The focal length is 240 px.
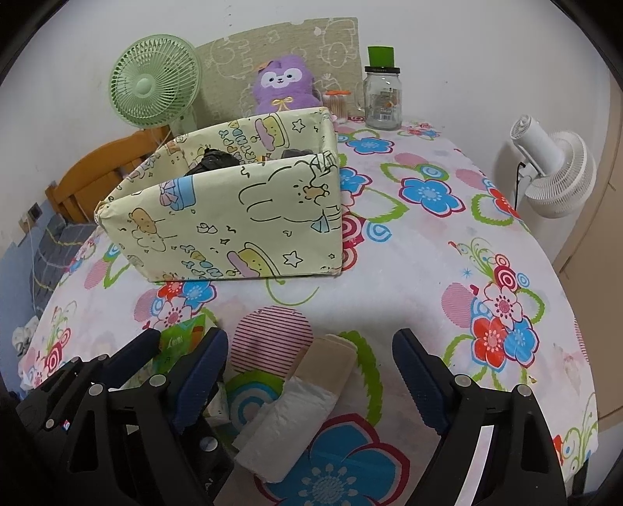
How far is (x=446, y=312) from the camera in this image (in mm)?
150

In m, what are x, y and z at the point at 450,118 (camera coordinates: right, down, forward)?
(0.384, -0.404, 0.477)

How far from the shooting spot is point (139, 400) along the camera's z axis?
0.055 metres

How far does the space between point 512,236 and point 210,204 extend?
0.929ft

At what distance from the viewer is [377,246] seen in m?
0.201

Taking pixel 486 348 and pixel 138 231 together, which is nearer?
pixel 486 348

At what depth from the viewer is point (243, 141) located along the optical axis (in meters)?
0.238

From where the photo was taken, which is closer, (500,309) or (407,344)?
(407,344)

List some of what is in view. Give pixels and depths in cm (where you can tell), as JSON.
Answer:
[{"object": "white fan", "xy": [553, 171]}, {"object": "box", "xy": [233, 218], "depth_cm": 14.1}]

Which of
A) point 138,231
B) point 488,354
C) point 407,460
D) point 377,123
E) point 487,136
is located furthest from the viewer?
point 487,136

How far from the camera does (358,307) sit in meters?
0.165

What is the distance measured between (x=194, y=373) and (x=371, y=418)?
0.322ft

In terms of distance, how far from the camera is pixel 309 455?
0.103 metres

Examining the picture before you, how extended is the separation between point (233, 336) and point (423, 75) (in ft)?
2.215

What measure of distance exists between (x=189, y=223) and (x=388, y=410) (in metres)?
0.170

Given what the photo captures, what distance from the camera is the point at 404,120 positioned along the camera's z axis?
474mm

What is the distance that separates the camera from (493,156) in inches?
20.66

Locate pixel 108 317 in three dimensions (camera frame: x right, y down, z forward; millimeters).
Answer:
(-217, 54, 186)
